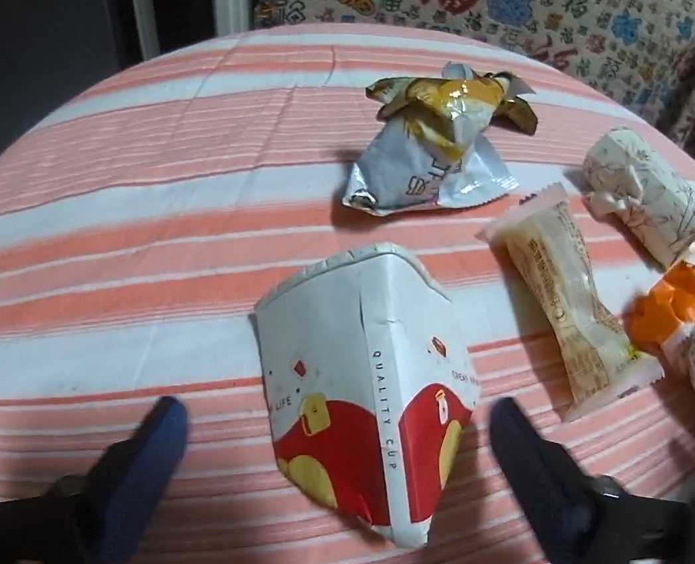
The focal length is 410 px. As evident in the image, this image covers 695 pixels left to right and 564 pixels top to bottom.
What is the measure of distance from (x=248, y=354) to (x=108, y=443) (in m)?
0.056

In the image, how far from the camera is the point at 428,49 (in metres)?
0.314

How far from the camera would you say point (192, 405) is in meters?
0.117

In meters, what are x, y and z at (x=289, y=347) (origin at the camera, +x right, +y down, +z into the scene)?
(-0.017, 0.019, 0.117)

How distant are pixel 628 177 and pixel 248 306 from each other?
0.674ft

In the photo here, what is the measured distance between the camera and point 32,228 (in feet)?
0.501

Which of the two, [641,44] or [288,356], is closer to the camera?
[288,356]

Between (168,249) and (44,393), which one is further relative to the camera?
(168,249)

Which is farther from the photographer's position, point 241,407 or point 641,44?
point 641,44

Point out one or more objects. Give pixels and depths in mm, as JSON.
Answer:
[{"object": "tabletop", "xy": [108, 263], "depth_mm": 146}, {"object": "flattened cup", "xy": [373, 401], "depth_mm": 97}]

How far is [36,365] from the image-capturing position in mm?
115

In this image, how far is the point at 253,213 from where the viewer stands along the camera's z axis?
16.9cm

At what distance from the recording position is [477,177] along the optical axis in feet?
0.607

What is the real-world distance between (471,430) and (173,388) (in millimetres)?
97

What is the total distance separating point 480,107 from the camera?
5.71 inches

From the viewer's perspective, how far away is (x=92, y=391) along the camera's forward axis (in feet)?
0.375

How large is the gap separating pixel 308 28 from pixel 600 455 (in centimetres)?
37.3

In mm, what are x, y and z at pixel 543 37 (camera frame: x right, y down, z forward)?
(356, -440, 578)
